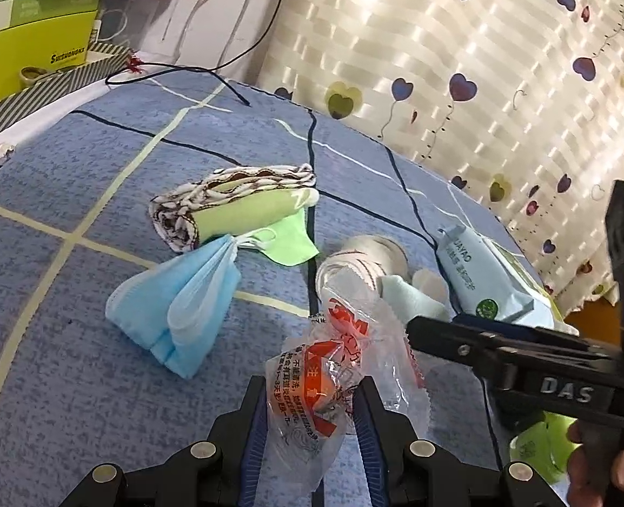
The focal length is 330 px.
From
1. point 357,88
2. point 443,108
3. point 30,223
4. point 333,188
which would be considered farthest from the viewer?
point 443,108

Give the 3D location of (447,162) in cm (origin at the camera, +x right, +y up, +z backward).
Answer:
(31.8, 22.3, -72.2)

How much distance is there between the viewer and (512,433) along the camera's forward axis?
0.221 meters

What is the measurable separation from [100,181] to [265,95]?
15.50 inches

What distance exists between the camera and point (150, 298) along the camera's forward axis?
0.140 m

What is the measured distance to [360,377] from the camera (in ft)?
0.352

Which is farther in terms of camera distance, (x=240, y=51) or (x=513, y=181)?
(x=513, y=181)

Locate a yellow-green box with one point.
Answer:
(2, 58)

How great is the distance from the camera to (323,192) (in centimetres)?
33.9

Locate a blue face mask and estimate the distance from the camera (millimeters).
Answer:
[176,312], 137 millimeters

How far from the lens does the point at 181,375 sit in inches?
5.36

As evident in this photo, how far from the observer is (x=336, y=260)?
21.2cm

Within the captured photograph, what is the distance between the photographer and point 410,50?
52.4 cm

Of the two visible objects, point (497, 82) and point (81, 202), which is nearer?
point (81, 202)

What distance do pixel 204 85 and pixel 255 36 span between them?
0.725 ft

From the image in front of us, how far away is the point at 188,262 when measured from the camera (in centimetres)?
16.3

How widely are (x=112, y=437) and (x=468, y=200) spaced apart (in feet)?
2.381

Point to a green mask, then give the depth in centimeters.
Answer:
(292,242), 25.4 centimeters

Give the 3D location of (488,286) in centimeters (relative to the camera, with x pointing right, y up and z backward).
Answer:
(17.4, -2.7, -29.5)

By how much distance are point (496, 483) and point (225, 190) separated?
19.1cm
